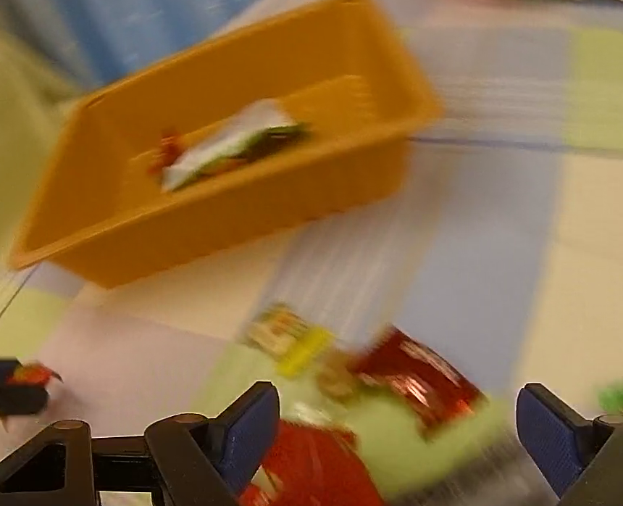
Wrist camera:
Q: camera to the basket at (x=253, y=226) distance pls
(Unit: centimeters) No need to be exact. Answer in JSON.
A: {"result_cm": 33}
Q: Looking at this photo, what's the depth of the point at (x=224, y=4) (centimeters)? No need to be exact. Answer in JSON.
A: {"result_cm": 94}
Q: distance camera the point at (x=187, y=457)
(Unit: centimeters) No need to be exact. Answer in JSON.
A: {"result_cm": 8}
